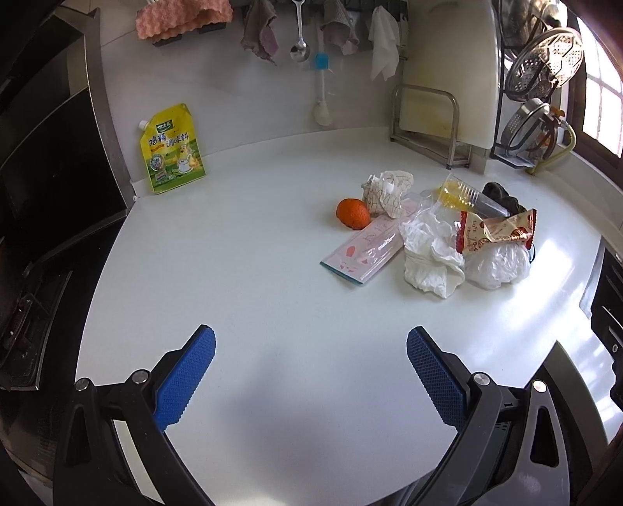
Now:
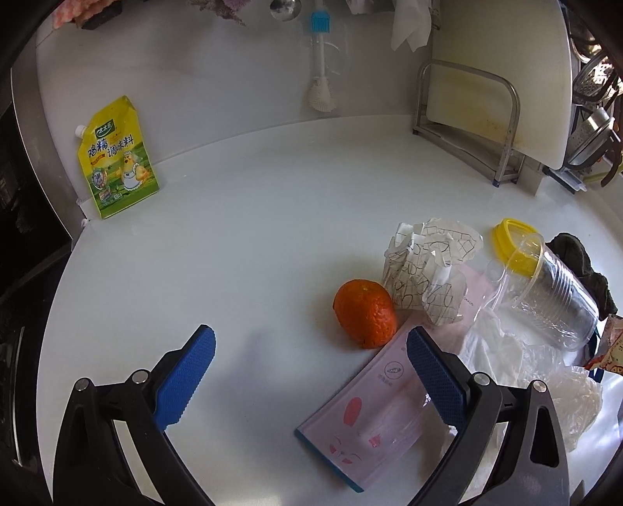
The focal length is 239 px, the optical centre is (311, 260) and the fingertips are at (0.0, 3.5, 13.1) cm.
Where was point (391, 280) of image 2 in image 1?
[366, 199]
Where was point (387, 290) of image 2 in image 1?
[364, 203]
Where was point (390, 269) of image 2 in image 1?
[365, 193]
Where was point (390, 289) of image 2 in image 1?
[365, 202]
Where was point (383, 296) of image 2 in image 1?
[362, 203]
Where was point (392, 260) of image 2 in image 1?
[364, 187]
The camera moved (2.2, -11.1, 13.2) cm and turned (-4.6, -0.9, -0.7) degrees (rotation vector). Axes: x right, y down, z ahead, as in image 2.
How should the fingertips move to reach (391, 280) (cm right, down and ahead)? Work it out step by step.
Match in image 1: (366, 199)
Lens distortion: small
Without the rotation = (366, 199) rotated by (4.6, 0.9, 0.7) degrees = (372, 179)
Shift in y = 179 - 280 = -101 px
Pixels from centre = 179 - 260 = -81 px
Depth = (focal length × move down - pixels from centre × move ahead) / shift = (239 × (-11.1) - (-81) × 13.2) / (-101) = (-2652.9 - (-1069.2)) / (-101) = -1583.7 / (-101) = 15.7 cm
Right of the camera ≈ 5.4 cm
Down from the camera ≈ 1.3 cm
Offset = (right, down, depth) - fingertips = (5.4, 1.3, 15.7) - (0.0, 3.5, 13.1) = (5.4, -2.2, 2.6) cm
Would the fingertips close on that exact spot? no
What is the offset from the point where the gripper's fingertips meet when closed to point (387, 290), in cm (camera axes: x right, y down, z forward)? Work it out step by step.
Match in image 1: (364, 203)
Lens distortion: small
Without the rotation = (364, 203) rotated by (4.6, 0.9, 0.7) degrees = (370, 183)
Shift in y = 183 - 290 = -107 px
Pixels from centre = 183 - 260 = -77 px
Depth = (focal length × move down - pixels from centre × move ahead) / shift = (239 × (-11.1) - (-77) × 13.2) / (-107) = (-2652.9 - (-1016.4)) / (-107) = -1636.5 / (-107) = 15.3 cm
Right of the camera ≈ 5.0 cm
Down from the camera ≈ 2.0 cm
Offset = (right, down, depth) - fingertips = (5.0, 2.0, 15.3) - (0.0, 3.5, 13.1) = (5.0, -1.5, 2.2) cm
Would the fingertips close on that exact spot? no
